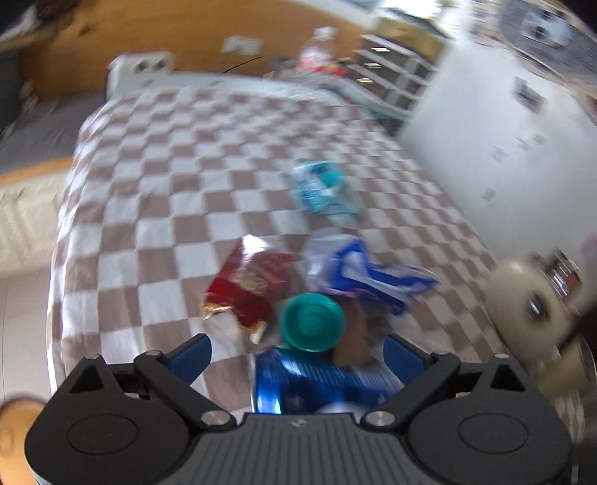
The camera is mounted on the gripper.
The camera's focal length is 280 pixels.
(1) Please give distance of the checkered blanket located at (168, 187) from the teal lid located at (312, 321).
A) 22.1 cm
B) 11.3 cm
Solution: A
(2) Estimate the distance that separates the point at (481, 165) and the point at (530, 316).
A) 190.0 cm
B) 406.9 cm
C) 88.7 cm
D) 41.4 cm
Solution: C
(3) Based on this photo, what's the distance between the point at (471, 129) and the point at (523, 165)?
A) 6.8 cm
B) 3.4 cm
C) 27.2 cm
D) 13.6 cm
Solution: C
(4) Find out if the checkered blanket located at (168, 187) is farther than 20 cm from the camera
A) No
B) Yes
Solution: B
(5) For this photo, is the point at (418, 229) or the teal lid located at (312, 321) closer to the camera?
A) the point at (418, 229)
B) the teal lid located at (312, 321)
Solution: B
